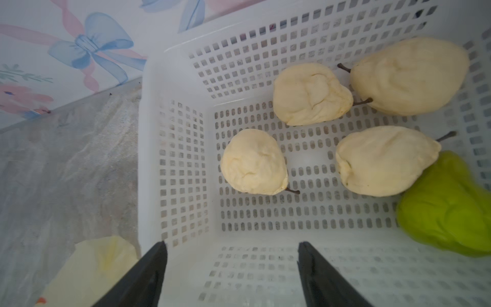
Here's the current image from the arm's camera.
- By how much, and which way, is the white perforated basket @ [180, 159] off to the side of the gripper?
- Probably 7.0 cm left.
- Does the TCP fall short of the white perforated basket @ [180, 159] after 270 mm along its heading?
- no
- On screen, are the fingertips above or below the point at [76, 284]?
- In the picture, the fingertips are above the point at [76, 284].
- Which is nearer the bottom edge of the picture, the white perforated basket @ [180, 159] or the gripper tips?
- The gripper tips are nearer the bottom of the picture than the white perforated basket @ [180, 159].
